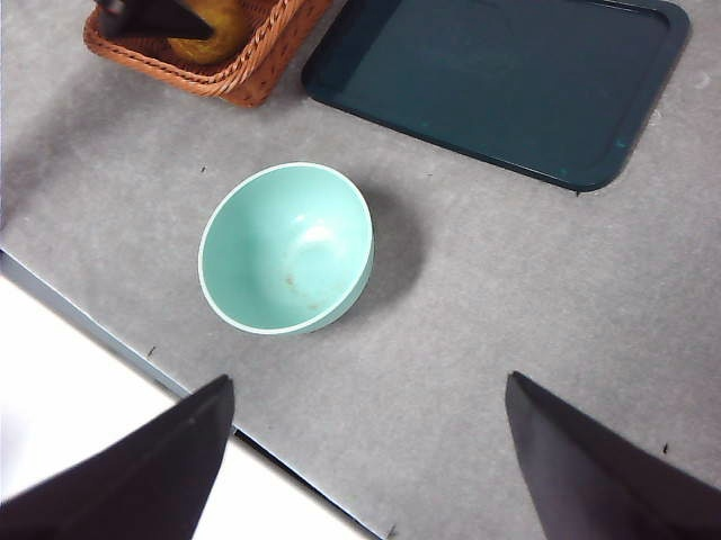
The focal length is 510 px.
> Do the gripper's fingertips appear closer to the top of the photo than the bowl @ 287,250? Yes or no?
no
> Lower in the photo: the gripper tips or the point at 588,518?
the point at 588,518
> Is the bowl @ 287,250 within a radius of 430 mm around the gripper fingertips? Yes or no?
yes
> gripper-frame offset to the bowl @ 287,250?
left by 62 mm, down by 53 mm and forward by 257 mm
